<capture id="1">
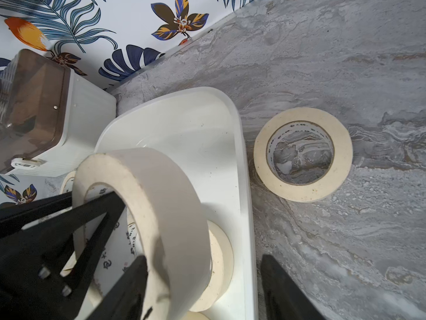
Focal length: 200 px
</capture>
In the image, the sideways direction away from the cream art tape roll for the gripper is left.
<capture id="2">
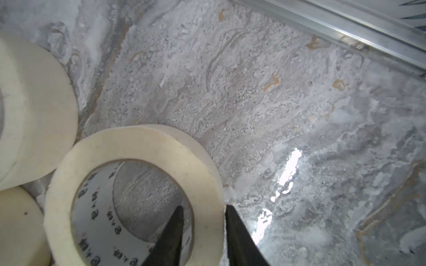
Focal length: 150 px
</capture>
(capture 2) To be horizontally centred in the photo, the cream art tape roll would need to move right.
